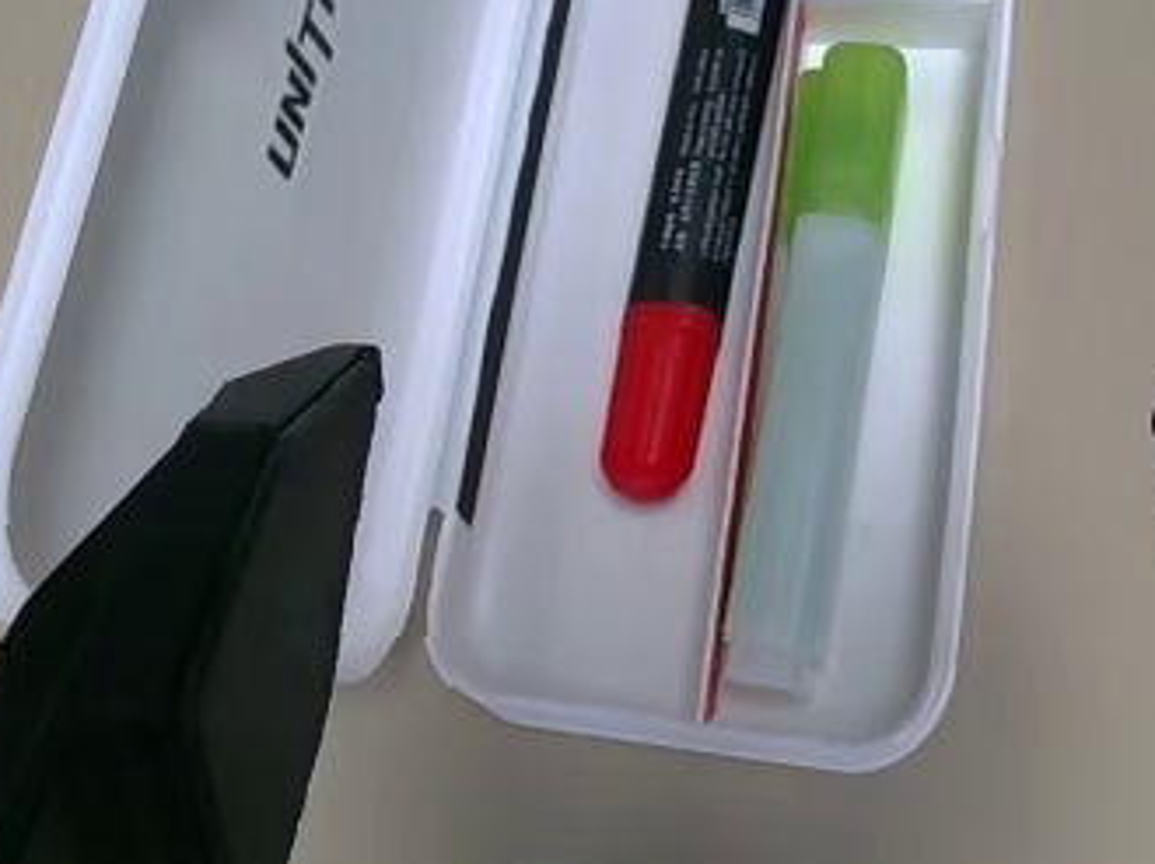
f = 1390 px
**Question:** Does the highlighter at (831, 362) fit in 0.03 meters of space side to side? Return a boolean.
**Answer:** True

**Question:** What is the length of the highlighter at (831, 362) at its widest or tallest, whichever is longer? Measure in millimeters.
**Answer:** 112 millimeters.

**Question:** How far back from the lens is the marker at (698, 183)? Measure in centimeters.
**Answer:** Its depth is about 24.6 centimeters.

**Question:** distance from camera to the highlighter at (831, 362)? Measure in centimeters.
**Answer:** Close to 23.0 centimeters.

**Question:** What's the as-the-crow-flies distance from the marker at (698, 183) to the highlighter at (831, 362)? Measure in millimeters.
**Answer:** Straight line: 42 millimeters.

